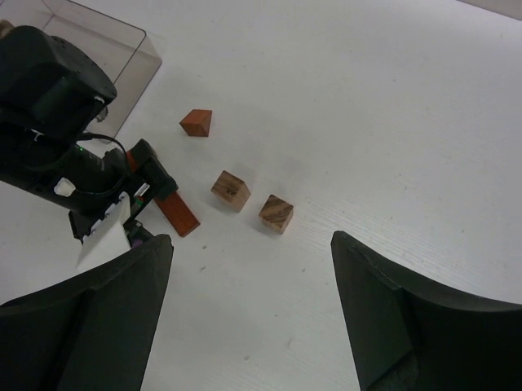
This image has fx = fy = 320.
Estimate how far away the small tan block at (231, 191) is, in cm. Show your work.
Physical size ≈ 3.2 cm
Endpoints: (224, 202), (239, 179)
Size in pixels = √((239 - 224)² + (202 - 179)²) = 27 px
Depth = focal length × physical size / size in pixels = 320 × 3.2 / 27 = 37.9 cm
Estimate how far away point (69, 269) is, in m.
0.43
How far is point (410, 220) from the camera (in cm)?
40.4
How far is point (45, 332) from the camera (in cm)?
6.3
